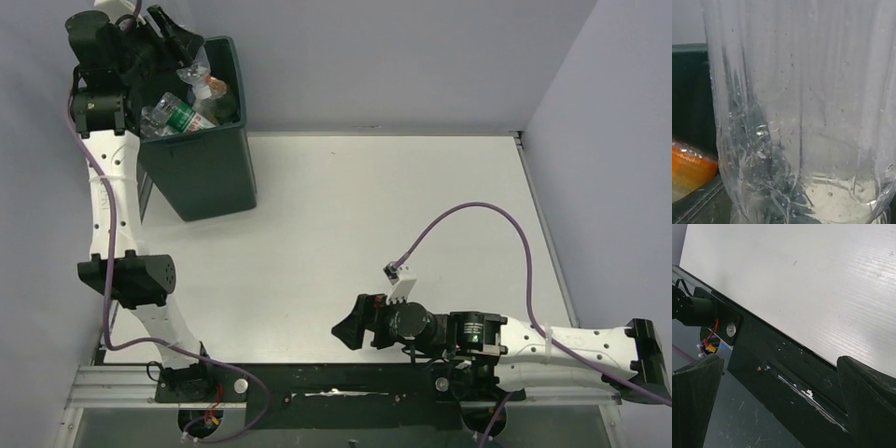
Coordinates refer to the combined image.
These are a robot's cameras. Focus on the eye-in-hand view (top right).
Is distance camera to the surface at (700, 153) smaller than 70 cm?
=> yes
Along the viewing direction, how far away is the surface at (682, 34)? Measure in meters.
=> Around 0.416 m.
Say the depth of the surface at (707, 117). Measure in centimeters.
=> The surface at (707, 117) sits about 41.4 cm away.
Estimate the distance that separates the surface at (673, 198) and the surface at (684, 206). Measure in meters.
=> 0.249 m or so.
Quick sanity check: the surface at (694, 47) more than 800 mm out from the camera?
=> no
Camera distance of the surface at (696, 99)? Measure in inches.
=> 15.8 in from the camera.
